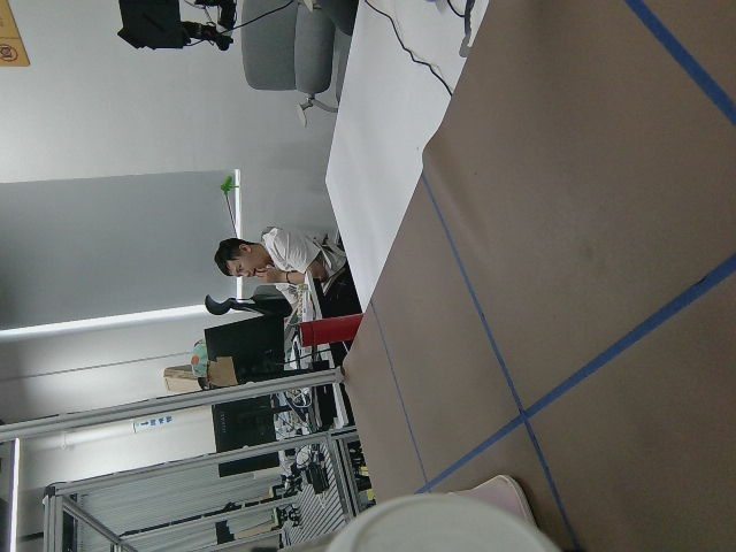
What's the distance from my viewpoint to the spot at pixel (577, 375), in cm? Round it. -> 54 centimetres.
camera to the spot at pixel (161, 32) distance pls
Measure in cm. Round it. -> Around 115 centimetres.
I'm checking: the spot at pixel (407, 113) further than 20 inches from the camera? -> Yes.
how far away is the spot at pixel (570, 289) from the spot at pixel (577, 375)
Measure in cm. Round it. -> About 9 centimetres, straight-line.
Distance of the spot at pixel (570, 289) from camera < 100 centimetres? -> Yes.
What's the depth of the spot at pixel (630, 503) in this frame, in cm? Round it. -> Roughly 49 centimetres from the viewpoint.
